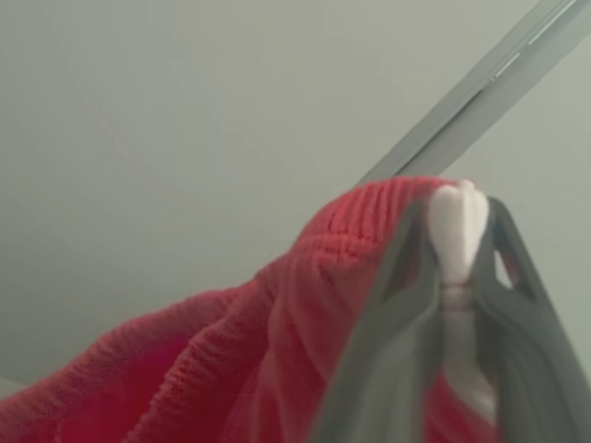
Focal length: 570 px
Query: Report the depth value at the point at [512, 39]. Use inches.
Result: 25.2
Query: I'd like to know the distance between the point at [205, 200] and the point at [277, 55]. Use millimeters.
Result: 184
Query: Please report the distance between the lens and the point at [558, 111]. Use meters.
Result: 0.688
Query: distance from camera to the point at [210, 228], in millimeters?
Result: 713
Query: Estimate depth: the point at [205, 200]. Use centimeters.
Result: 69.3
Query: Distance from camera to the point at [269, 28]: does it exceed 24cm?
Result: Yes.
